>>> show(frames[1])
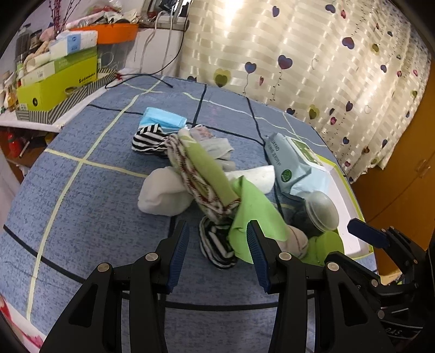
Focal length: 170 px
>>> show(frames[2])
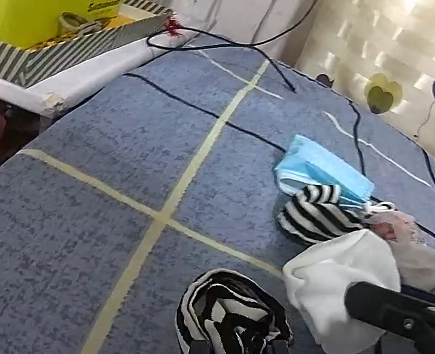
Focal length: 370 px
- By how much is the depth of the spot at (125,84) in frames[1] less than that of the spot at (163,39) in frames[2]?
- 14 cm
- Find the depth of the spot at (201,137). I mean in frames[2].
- 32 cm
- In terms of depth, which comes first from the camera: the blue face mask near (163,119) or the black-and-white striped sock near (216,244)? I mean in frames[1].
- The black-and-white striped sock
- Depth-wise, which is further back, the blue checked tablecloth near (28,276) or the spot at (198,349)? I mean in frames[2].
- The blue checked tablecloth near (28,276)
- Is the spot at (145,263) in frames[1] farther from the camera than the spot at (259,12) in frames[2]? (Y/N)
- N
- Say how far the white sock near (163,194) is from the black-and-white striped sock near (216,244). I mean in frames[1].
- 8 cm
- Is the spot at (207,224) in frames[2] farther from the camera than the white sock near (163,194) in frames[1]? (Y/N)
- Y
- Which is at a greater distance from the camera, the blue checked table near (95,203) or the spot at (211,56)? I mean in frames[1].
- The spot at (211,56)
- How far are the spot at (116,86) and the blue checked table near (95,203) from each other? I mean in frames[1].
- 38 cm
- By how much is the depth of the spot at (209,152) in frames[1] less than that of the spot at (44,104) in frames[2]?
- 9 cm
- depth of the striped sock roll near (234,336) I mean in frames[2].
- 12 cm
